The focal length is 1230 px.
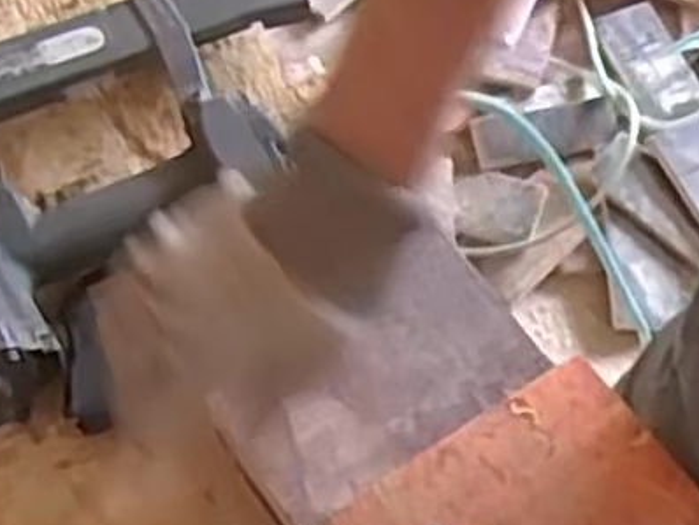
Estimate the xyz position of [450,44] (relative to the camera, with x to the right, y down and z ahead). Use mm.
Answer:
(37, -80, 452)

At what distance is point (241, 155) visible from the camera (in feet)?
2.15

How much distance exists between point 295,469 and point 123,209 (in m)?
0.18

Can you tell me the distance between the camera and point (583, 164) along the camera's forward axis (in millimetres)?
1518

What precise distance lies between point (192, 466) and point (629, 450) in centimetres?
21.3

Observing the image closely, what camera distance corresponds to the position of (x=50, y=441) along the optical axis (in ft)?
2.00

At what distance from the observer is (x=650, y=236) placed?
1.45 m

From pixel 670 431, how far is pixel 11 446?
0.32 meters

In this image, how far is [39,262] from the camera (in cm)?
62.6

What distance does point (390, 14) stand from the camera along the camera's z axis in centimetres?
44.4

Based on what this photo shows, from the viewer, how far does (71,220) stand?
25.24 inches

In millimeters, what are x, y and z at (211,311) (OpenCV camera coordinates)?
(-54, 19, 480)

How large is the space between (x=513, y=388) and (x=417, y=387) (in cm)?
4.7

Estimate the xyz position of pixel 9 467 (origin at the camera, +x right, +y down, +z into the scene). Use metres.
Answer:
(-0.166, 0.101, 0.593)

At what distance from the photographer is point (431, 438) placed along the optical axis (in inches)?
22.53

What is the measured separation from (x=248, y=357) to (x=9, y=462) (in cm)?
19.9

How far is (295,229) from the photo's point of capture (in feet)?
1.52
